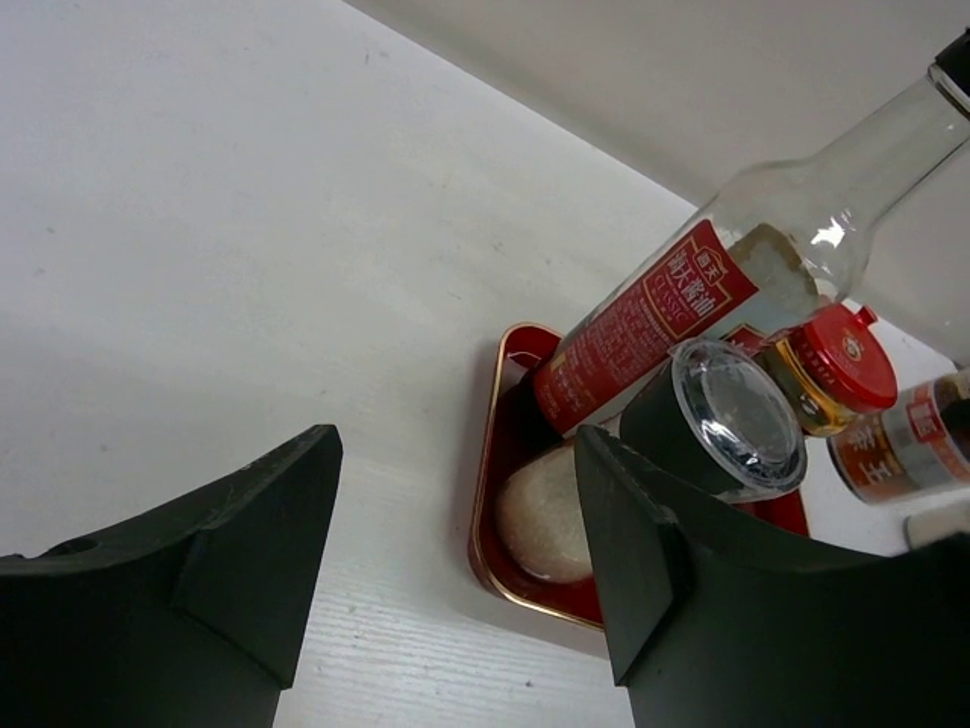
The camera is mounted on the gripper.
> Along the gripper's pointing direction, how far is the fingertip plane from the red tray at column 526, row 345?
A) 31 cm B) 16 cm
B
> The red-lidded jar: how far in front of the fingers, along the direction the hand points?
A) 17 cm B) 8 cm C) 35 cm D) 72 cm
B
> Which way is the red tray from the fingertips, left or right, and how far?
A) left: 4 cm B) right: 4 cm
B
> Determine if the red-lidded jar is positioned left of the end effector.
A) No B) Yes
A
